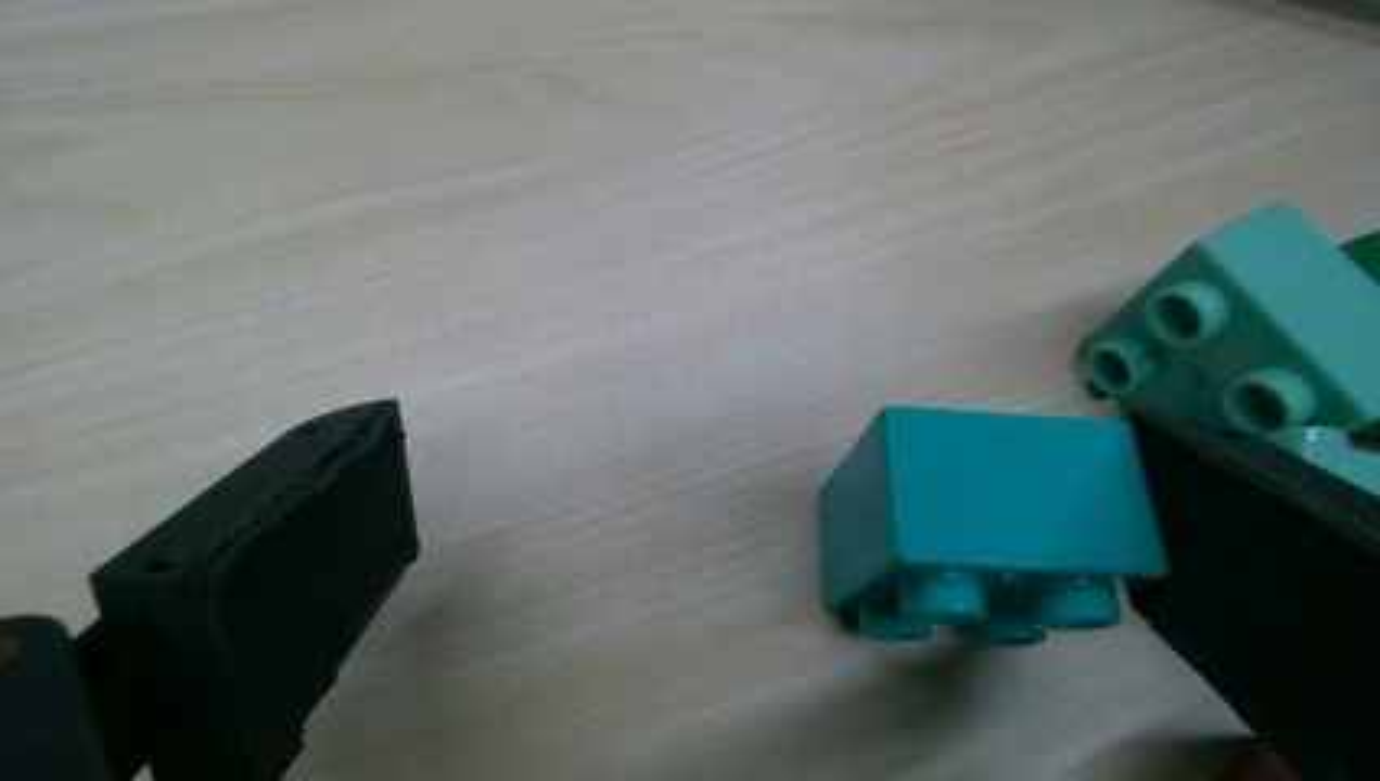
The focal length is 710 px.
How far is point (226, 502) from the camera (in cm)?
6.3
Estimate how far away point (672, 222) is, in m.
0.135
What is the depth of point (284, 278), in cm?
12.4
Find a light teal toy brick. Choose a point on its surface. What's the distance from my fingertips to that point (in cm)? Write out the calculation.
Where the fingertips would meet: pixel (750, 437), depth ≈ 11.4 cm
Light teal toy brick: pixel (991, 528), depth ≈ 8.3 cm
Forward = object depth - fingertip depth = 8.3 - 11.4 = -3.1 cm
Right of the fingertips ≈ 2.6 cm
Down from the fingertips ≈ 0.9 cm
Straight-line distance = sqrt(forward^2 + right^2 + down^2) = sqrt((-3.1)^2 + 2.6^2 + 0.9^2) = 4.1 cm
